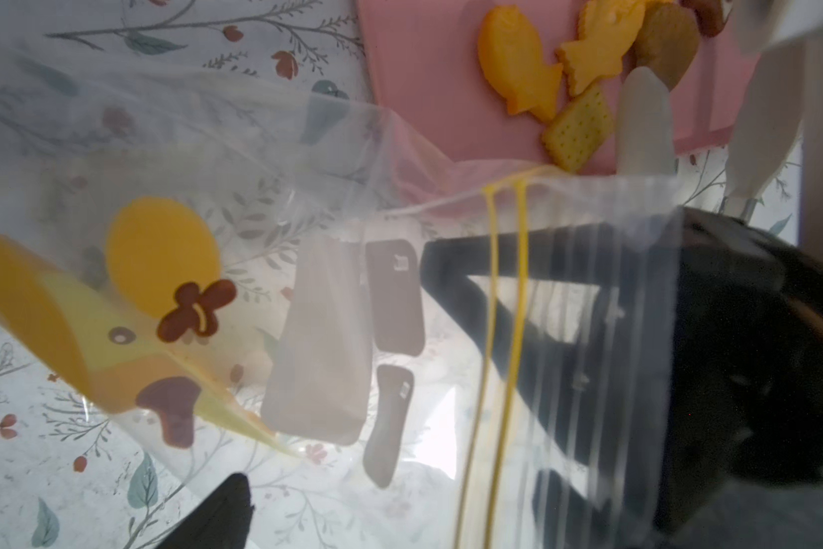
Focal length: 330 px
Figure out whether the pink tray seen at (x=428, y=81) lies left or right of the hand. right
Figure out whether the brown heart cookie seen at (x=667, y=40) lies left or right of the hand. right
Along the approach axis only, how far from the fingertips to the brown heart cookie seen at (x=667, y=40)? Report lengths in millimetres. about 182 millimetres
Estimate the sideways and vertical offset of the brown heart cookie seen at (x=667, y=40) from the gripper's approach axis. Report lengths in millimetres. 167 millimetres right; 127 millimetres up
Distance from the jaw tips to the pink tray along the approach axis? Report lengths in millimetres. about 145 millimetres
